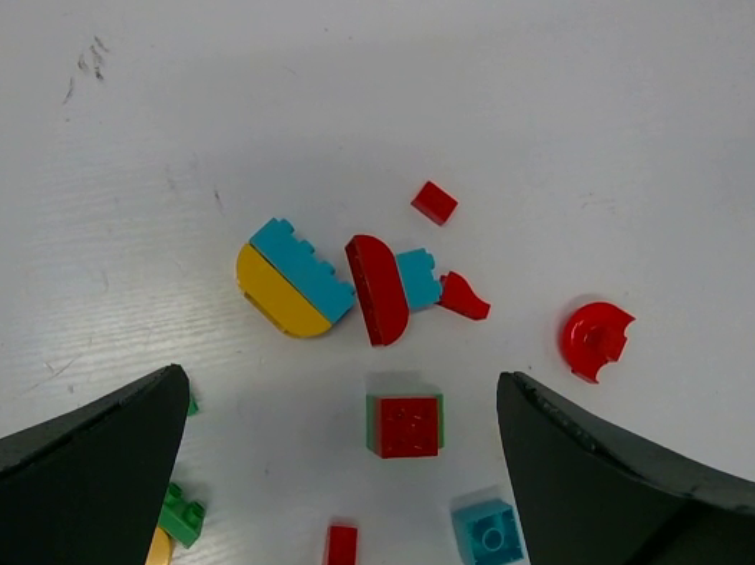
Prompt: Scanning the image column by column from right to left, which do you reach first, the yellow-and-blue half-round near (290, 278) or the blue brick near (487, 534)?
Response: the blue brick

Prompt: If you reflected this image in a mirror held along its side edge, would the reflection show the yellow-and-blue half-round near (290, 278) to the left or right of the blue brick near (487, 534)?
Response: right

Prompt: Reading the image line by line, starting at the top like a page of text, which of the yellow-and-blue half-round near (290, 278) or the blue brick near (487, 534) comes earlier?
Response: the yellow-and-blue half-round

